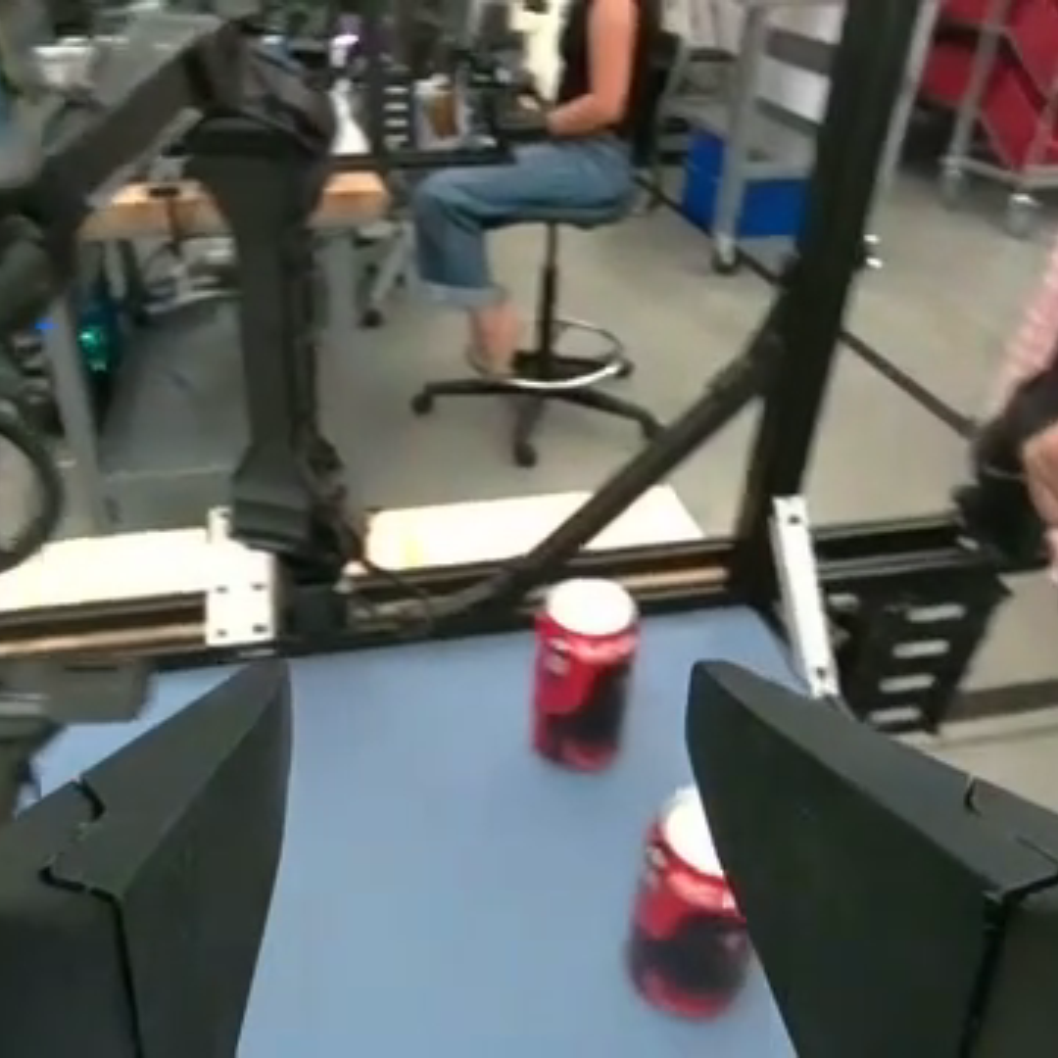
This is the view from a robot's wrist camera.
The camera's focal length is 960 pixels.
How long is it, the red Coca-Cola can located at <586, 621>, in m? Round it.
0.13

